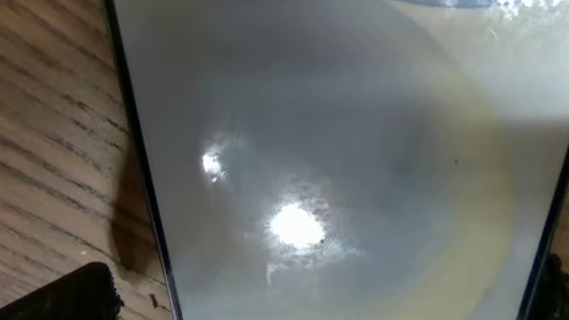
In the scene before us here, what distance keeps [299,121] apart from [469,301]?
53 millimetres

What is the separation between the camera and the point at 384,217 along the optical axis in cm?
8.2

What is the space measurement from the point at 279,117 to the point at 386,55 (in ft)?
0.069

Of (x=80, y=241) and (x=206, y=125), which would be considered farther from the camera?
(x=80, y=241)

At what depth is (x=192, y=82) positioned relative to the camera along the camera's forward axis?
75 millimetres

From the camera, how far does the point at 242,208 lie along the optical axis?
8.6cm

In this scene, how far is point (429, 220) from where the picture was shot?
0.082 metres

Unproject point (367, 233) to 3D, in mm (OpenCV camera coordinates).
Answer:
(16, 14, 84)

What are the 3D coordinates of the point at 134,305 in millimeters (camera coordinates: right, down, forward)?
(-36, 36, 113)

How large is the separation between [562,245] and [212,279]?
0.247 feet

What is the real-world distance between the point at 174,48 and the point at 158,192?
0.030 metres

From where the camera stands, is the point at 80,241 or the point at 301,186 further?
the point at 80,241

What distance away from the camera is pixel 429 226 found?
8.2cm

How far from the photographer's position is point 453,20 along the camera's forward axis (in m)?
0.064

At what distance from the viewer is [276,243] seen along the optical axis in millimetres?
88

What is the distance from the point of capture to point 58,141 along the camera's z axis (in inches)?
3.54

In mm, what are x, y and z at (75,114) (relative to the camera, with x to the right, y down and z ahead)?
(-39, -9, 86)

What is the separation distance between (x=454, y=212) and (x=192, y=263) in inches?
2.16

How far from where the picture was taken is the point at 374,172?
0.257 feet

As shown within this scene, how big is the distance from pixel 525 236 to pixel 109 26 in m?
0.086

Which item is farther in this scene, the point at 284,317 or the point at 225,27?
the point at 284,317
